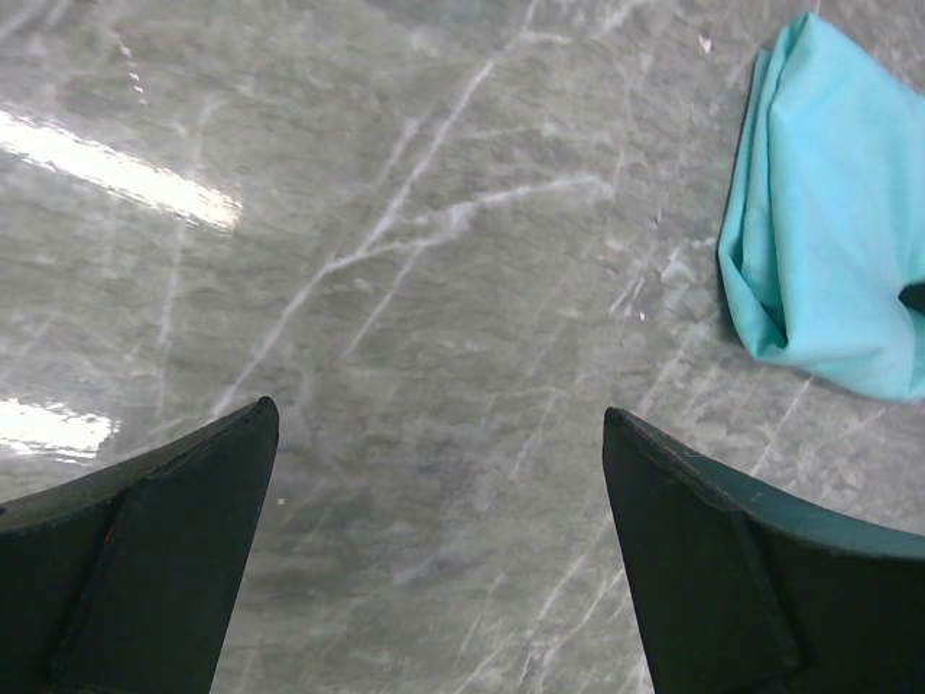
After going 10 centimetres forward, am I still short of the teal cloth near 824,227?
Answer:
Yep
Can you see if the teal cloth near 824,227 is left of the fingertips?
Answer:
Nope
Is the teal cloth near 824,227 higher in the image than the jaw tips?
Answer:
Yep
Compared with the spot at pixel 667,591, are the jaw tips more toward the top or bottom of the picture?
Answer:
Top
